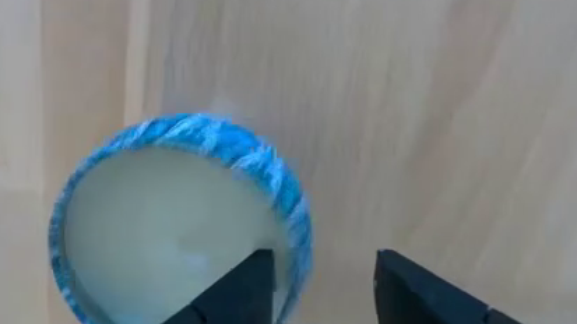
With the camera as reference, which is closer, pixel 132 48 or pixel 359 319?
pixel 359 319

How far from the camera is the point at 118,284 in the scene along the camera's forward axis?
0.363ft

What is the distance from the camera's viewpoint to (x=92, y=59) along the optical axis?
0.851 feet

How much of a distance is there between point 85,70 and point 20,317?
0.174 m

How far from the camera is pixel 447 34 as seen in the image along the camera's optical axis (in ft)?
0.426

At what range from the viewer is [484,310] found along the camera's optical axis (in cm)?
7.3

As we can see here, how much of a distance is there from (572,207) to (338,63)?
0.091m

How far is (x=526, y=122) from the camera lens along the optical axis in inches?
5.44

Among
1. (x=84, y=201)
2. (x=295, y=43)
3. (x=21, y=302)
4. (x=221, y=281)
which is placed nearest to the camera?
(x=221, y=281)

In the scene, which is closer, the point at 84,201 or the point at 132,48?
the point at 84,201

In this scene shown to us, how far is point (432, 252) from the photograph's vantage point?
0.146m

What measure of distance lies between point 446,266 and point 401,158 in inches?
1.61

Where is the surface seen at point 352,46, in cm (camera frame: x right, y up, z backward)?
(1.8, 3.2, -12.8)

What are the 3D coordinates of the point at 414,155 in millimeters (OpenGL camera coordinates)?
(38, 2, -137)

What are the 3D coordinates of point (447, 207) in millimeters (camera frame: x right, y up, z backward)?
(50, -14, -143)

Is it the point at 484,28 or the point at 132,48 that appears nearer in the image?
the point at 484,28

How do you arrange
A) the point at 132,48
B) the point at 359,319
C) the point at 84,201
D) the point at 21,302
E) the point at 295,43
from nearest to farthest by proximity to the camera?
the point at 84,201 → the point at 295,43 → the point at 359,319 → the point at 132,48 → the point at 21,302

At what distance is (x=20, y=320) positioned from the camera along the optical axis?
29.4 centimetres

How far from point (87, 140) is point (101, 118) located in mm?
17

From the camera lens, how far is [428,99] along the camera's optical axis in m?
0.134

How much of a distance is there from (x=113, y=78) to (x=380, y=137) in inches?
7.33

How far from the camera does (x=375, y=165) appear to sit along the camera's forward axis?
0.137m

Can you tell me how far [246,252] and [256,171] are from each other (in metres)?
0.020
